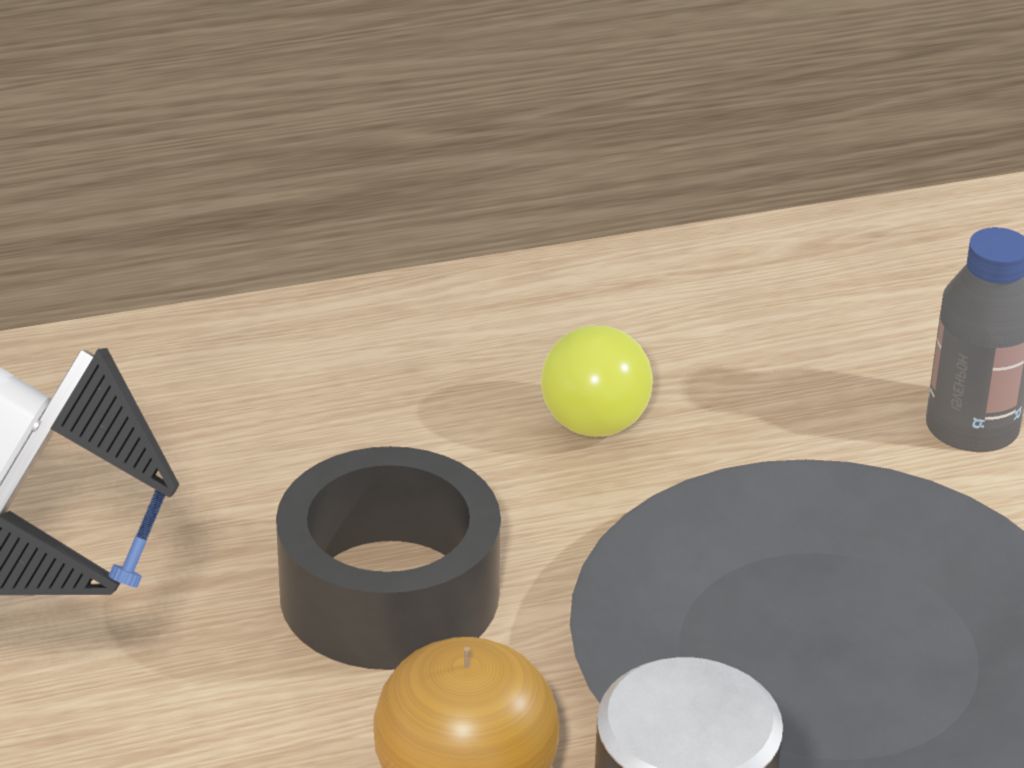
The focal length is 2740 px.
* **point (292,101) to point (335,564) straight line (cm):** 168
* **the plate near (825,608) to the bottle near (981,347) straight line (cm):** 16
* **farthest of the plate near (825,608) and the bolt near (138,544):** plate
